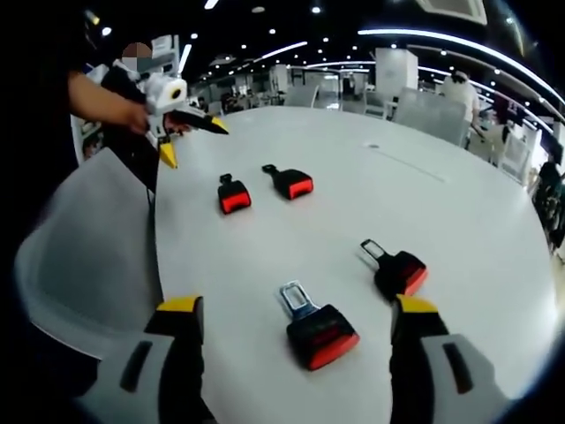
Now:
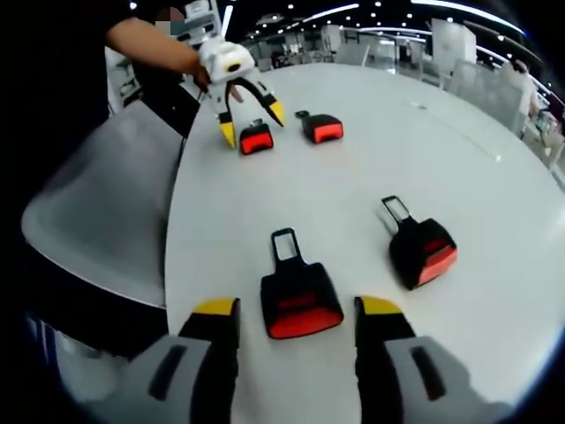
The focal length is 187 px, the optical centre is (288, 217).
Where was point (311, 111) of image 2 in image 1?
[277, 166]
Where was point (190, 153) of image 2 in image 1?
[163, 210]
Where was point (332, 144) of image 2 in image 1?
[305, 198]
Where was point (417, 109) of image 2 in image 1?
[370, 149]
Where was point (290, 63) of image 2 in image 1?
[239, 106]
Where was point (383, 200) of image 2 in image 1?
[361, 245]
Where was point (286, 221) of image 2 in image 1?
[283, 274]
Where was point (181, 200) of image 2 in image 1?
[169, 263]
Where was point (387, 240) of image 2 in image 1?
[372, 275]
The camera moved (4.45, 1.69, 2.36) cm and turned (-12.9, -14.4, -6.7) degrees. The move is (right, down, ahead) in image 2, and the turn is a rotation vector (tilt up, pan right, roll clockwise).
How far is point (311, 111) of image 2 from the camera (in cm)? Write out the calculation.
In image 1: (277, 166)
Lens distortion: too large to triangulate
Depth by eye ≈ 36.4 cm
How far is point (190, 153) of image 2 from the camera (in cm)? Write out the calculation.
In image 1: (163, 210)
Lens distortion: too large to triangulate
Depth by eye ≈ 34.0 cm
